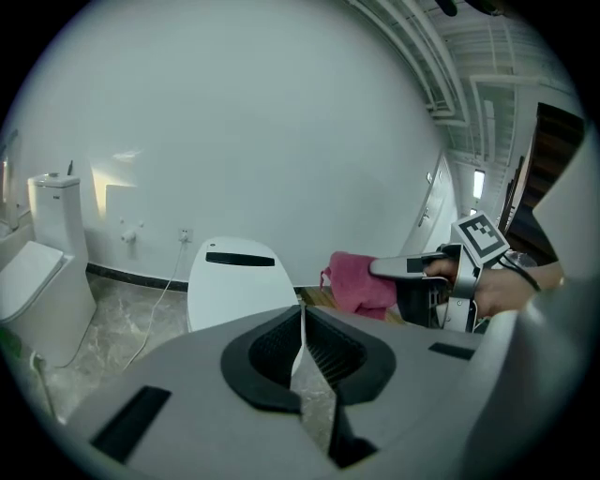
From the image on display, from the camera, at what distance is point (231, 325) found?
6.9 centimetres

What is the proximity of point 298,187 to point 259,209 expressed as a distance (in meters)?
0.276

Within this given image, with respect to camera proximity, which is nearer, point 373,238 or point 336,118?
point 336,118

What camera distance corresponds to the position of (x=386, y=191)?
1200 millimetres

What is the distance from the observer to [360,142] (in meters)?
0.873

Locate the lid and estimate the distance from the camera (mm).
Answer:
(232, 280), 468 mm

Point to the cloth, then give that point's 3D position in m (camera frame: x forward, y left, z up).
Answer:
(358, 280), at (0.202, -0.089, -0.063)

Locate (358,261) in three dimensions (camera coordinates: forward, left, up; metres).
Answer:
(0.216, -0.093, -0.035)

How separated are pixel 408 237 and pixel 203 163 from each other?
2463 mm

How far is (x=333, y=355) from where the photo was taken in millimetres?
70

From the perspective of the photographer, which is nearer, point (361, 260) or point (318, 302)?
point (361, 260)

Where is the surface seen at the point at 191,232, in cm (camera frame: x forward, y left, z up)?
(68.5, 61.5, 4.1)

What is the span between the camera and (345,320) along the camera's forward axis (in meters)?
0.079

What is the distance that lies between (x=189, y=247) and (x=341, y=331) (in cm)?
93.3

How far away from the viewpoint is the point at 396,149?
1.039 meters

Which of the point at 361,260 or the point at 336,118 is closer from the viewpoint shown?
the point at 361,260

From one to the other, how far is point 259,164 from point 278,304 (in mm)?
693

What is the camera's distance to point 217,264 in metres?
0.490

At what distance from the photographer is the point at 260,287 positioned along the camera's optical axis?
499mm
